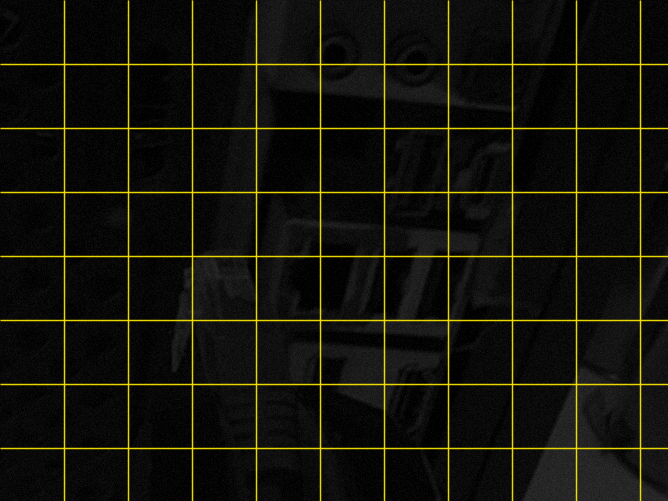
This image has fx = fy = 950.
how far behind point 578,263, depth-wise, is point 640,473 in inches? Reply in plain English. Just about 7.4 inches.
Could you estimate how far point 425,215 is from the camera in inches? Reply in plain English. Point 425,215 sits about 5.9 inches away.
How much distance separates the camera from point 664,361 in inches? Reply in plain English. 13.3 inches, roughly.
